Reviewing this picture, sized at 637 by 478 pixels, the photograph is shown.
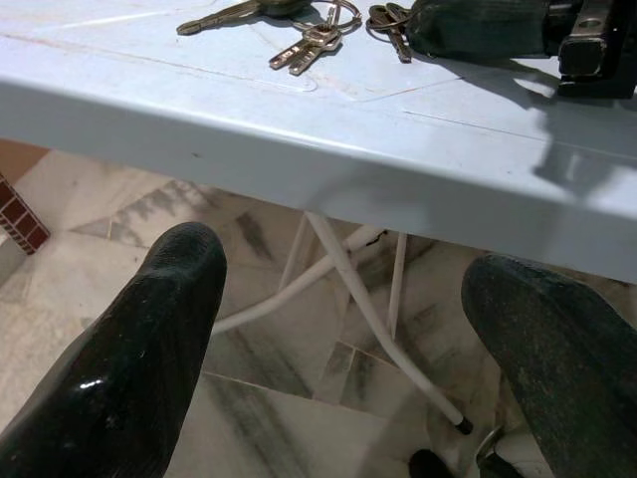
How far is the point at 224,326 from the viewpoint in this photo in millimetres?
837

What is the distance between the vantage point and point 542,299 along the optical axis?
0.246 ft

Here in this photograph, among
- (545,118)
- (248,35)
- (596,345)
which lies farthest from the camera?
(248,35)

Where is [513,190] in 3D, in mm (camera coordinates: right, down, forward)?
(76, -20, 159)

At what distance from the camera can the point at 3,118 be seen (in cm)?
19.5

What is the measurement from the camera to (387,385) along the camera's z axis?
834 mm

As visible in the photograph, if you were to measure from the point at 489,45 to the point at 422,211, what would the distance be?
3.34 inches

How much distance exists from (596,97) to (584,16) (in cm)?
3.7

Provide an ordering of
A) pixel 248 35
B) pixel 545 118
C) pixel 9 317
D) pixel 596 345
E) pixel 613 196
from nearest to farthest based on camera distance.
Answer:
1. pixel 596 345
2. pixel 613 196
3. pixel 545 118
4. pixel 248 35
5. pixel 9 317

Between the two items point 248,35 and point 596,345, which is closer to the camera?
point 596,345

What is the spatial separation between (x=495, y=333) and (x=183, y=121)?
0.493 ft

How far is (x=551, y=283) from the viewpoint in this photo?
0.254 feet

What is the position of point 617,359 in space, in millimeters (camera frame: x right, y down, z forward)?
(45, 18, 61)

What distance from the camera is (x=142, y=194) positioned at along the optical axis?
1027mm

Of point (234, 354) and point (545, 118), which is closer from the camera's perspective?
point (545, 118)

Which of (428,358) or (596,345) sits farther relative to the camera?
(428,358)

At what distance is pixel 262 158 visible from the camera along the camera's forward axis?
0.587 ft

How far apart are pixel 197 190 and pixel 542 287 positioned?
3.419 ft

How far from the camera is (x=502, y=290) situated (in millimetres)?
88

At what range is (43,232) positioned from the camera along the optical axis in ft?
3.042

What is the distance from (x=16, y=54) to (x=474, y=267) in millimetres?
226

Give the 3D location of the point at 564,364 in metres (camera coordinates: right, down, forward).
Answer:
(0.041, 0.021, 0.068)

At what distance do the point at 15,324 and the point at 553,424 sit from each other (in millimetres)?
1036
